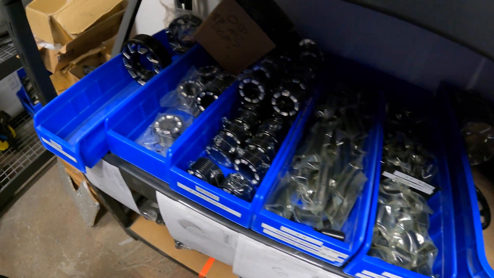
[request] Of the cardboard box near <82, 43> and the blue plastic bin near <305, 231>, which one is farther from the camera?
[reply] cardboard box
